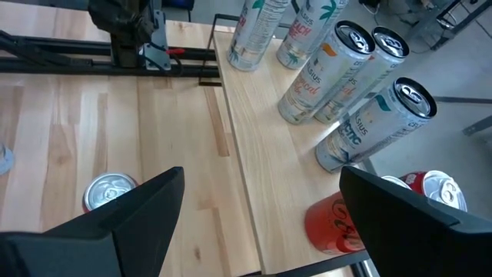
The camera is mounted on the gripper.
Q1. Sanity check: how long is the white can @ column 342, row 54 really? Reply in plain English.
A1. 15.7 centimeters or so.

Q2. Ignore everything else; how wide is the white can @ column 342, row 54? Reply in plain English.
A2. Around 5.1 centimeters, I'd say.

